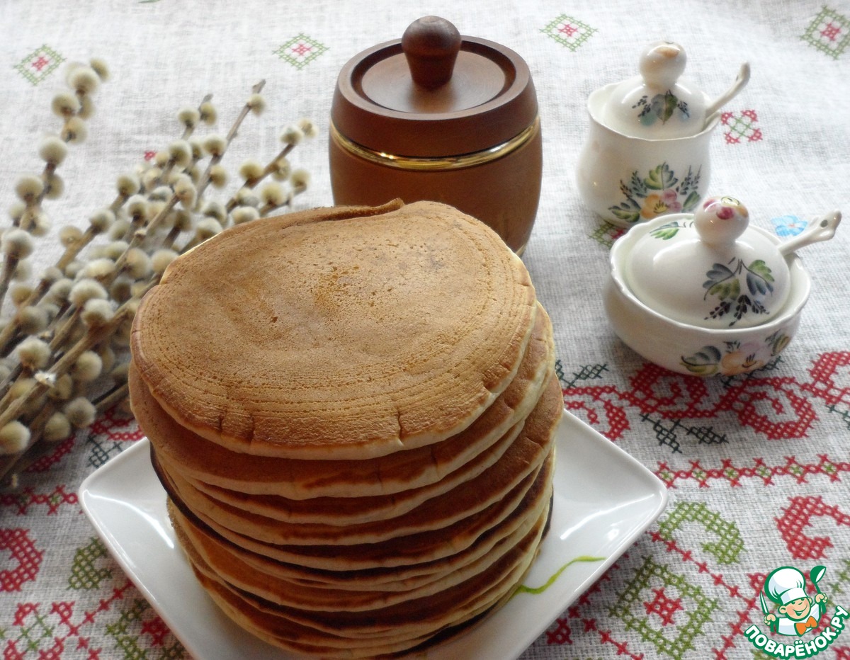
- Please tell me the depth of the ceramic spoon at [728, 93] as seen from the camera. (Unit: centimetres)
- 60.8 centimetres, roughly.
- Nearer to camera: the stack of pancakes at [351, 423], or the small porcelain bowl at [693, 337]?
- The stack of pancakes is closest.
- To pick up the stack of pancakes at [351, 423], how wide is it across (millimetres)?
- That'd be about 150 millimetres.
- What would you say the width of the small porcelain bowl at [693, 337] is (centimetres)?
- Probably around 9.0 centimetres.
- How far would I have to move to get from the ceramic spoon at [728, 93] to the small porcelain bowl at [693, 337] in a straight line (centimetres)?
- About 15.2 centimetres.
